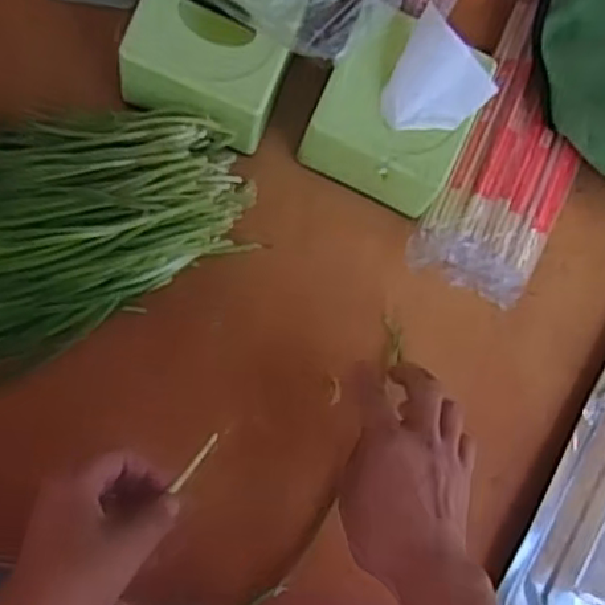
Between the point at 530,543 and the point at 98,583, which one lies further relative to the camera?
the point at 530,543

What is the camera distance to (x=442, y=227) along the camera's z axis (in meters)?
0.67

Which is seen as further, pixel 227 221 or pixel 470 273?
pixel 470 273

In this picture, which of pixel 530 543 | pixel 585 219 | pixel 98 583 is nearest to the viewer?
pixel 98 583

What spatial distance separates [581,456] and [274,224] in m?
0.31

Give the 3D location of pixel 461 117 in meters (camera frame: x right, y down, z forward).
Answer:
(0.113, -0.128, 0.618)

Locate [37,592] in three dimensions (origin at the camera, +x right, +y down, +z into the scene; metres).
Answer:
(-0.141, 0.153, 0.407)

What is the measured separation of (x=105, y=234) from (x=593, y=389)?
1.332 feet

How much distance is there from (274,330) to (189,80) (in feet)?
0.62

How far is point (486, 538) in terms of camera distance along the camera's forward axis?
2.056ft

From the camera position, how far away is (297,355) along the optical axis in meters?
0.65

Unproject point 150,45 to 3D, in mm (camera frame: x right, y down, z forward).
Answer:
(-106, -173, 599)

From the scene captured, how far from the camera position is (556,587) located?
2.095 feet

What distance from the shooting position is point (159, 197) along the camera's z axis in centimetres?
55.8

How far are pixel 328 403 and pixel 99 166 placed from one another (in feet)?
0.79

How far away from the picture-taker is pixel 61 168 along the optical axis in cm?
57.5

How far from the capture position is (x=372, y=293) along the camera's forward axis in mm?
661

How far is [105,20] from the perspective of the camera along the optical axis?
687mm

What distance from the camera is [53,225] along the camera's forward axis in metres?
0.55

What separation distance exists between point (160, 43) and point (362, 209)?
0.20 m

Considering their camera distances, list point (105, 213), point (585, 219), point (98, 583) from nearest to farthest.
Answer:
1. point (98, 583)
2. point (105, 213)
3. point (585, 219)

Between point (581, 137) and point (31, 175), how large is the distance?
415 millimetres

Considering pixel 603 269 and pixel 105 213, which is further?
pixel 603 269
